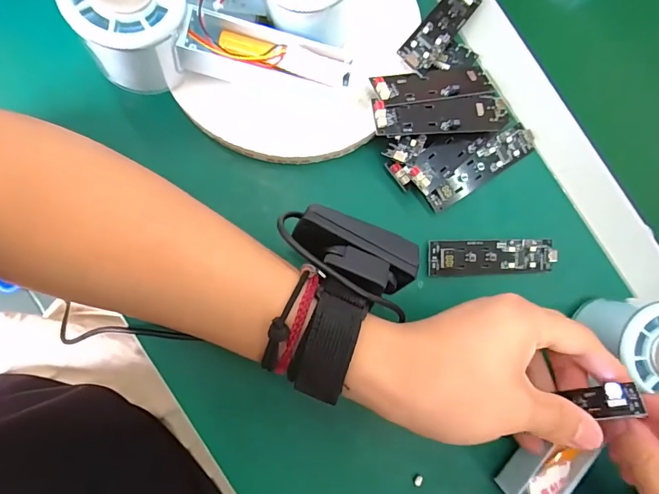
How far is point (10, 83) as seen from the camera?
27.0 centimetres

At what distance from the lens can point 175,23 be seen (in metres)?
0.214

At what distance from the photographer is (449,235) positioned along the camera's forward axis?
0.284 metres

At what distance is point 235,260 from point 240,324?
0.031m

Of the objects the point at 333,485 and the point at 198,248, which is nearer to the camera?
the point at 198,248

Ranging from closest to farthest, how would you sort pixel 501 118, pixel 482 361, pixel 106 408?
pixel 482 361
pixel 106 408
pixel 501 118

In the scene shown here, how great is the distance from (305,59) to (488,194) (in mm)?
151

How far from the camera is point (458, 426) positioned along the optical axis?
193mm

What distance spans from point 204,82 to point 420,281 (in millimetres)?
189

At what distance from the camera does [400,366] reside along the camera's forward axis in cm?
19.6

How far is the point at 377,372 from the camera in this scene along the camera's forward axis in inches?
7.72

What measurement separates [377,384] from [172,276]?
10.9 centimetres

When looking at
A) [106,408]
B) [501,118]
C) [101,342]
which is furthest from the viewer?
[101,342]

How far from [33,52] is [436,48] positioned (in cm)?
25.8

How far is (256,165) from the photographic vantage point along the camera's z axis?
27.8cm

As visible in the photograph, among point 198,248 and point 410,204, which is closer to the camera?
point 198,248

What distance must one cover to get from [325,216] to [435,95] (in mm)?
120

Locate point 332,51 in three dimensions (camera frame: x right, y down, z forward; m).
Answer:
(0.002, -0.117, 0.252)

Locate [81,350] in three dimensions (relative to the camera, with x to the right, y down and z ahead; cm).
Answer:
(-20.9, 8.7, 36.2)

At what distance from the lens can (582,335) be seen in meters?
0.216

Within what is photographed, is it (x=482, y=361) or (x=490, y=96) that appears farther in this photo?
(x=490, y=96)

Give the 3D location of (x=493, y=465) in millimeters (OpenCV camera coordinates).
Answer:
(106, 141, 267)

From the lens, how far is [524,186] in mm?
296
